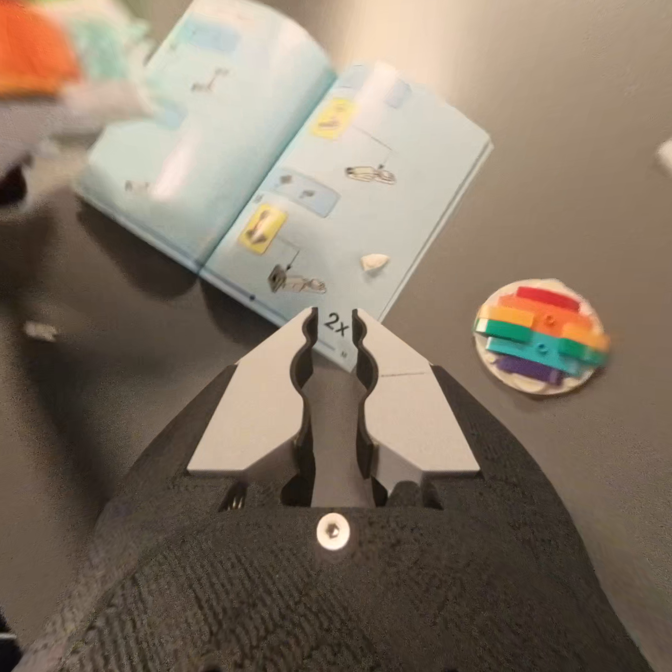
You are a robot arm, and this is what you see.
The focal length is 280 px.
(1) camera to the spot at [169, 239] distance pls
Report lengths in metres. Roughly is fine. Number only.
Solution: 0.18
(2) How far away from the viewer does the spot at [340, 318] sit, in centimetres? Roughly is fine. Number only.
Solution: 17
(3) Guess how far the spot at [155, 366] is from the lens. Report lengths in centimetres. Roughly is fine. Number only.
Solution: 19
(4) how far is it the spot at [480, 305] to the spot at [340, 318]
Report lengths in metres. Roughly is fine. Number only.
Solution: 0.08
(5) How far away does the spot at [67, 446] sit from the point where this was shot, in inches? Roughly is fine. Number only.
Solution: 7
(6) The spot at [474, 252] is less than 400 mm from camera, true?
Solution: yes
